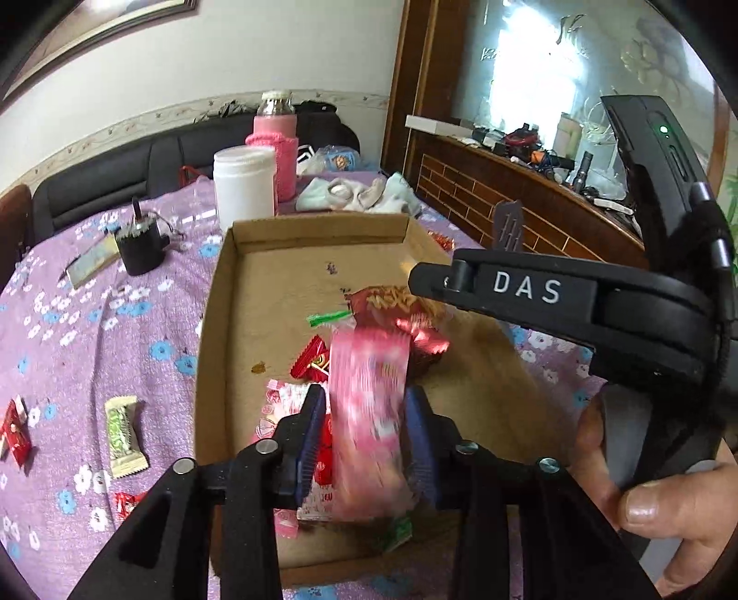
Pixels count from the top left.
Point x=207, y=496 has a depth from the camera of 61mm.
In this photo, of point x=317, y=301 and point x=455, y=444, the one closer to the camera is point x=455, y=444.
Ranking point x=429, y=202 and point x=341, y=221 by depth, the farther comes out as point x=429, y=202.
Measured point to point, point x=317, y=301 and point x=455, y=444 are 189mm apart.
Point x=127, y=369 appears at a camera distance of 171mm.
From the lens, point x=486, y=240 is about 905mm away.
